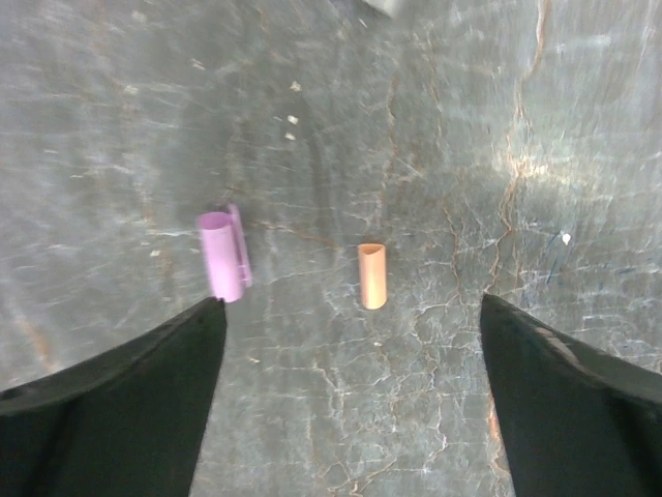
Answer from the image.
**Question:** Is the purple cap at (223,247) left or right of the robot hand?
**Answer:** Left

**Question:** gap between jaw tips and the orange cap at (370,251)?
**Answer:** Around 2.7 inches

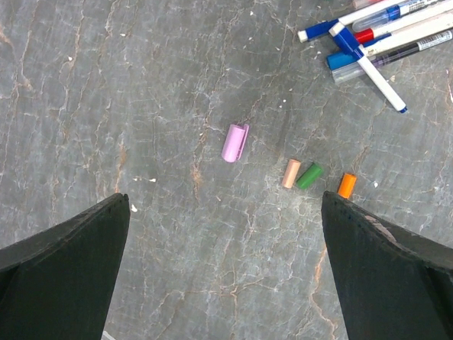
**Question:** Is the orange cap at (345,186) left or right of the robot hand?
**Answer:** Right

**Question:** gap between jaw tips and the purple cap at (237,133)?
**Answer:** Around 8.3 inches

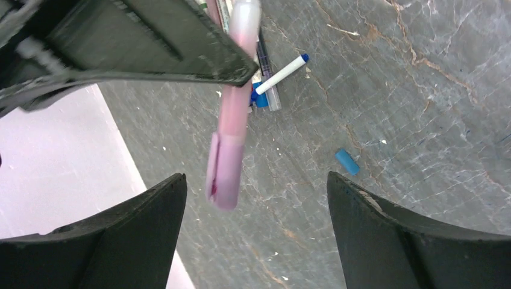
**Question:** Is the blue cap at (343,156) left or right of the robot hand?
**Answer:** Right

**Question:** gap between jaw tips and the pink pen at (228,141)?
**Answer:** Around 1.1 inches

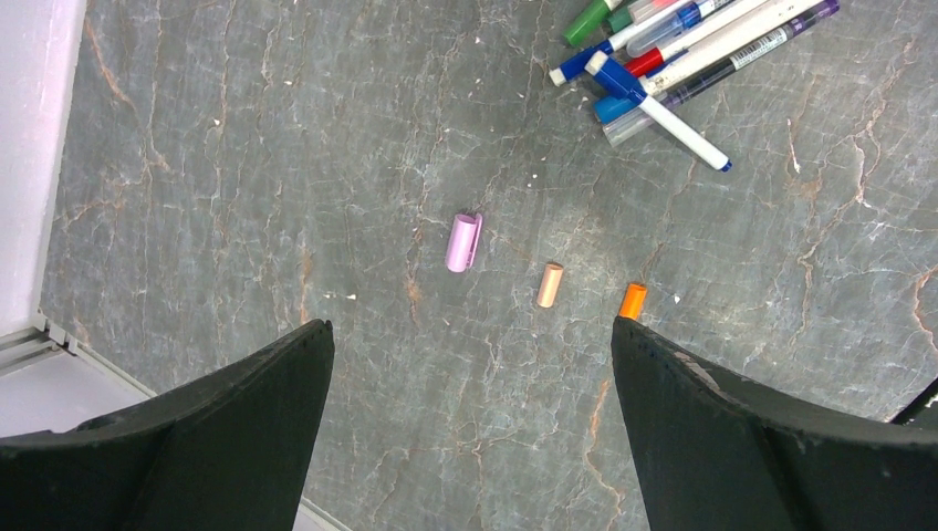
**Question:** Is the light green cap at (577,35) left or right of the robot hand?
**Answer:** Right

**Question:** gap between jaw tips and the orange cap at (629,303)?
**Answer:** Around 8.6 inches

